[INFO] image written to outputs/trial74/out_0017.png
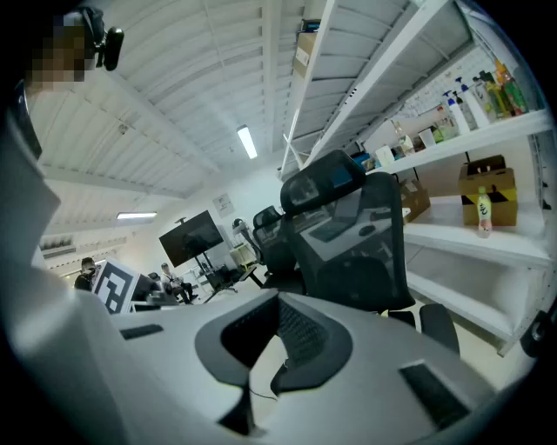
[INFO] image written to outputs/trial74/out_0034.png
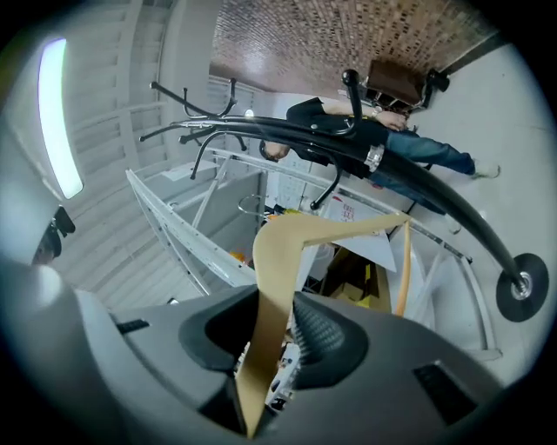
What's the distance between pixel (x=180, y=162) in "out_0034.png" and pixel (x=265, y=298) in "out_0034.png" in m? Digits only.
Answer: 0.98
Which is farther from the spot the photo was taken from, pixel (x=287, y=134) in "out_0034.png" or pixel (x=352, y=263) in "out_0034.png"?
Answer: pixel (x=352, y=263) in "out_0034.png"
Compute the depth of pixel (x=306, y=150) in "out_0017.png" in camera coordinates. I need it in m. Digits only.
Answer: 2.24
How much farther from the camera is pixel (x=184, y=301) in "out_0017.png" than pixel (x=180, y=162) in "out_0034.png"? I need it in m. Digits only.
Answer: 2.12
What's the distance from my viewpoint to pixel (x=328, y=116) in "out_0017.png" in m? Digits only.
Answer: 1.36
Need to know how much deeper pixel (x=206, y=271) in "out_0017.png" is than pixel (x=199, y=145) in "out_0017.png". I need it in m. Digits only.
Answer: 0.48
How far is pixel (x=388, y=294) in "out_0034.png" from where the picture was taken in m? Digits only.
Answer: 0.39
